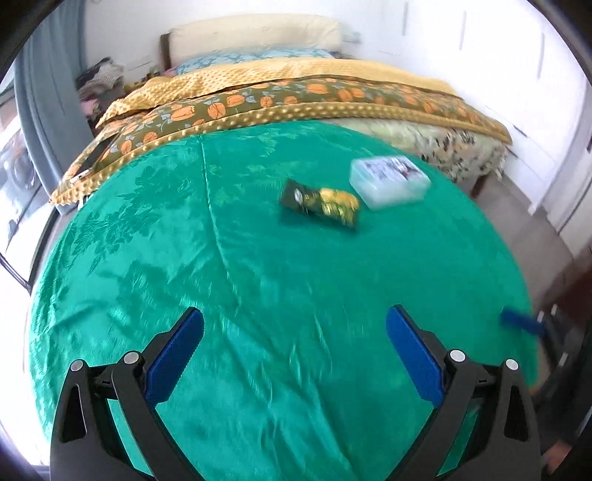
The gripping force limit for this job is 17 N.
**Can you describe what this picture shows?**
A gripper with blue pads reaches over a green cloth-covered surface holding a dark and gold packet and a clear plastic box, with a bed and white cabinets behind.

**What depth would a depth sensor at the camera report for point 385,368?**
about 13.8 centimetres

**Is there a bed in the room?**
Yes, in the background.

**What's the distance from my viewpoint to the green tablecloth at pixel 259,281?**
about 18.1 centimetres

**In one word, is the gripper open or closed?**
Open

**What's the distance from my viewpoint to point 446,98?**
about 78.1 centimetres

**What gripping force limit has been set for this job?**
17 N

